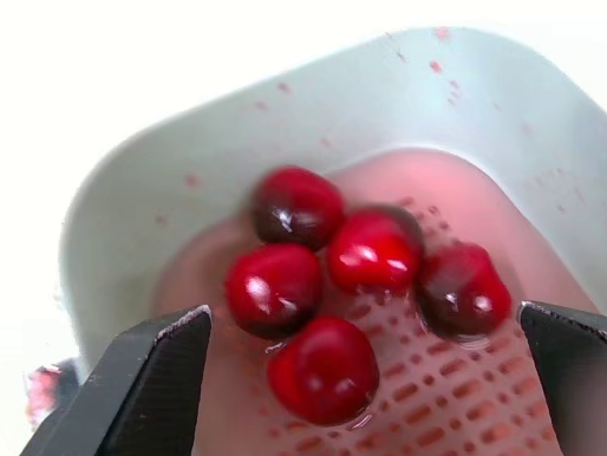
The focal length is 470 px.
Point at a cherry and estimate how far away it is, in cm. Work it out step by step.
Pixel: (322, 376)
Endpoints: (288, 409), (367, 339)
Apparent span = √((367 - 288)² + (409 - 339)²) = 106 px
Actual span ≈ 2.9 cm
Distance = focal length × actual span / apparent span = 470 × 2.9 / 106 = 12.9 cm
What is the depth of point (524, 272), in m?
0.15
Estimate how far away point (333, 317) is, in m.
0.14
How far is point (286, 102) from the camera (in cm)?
13.3
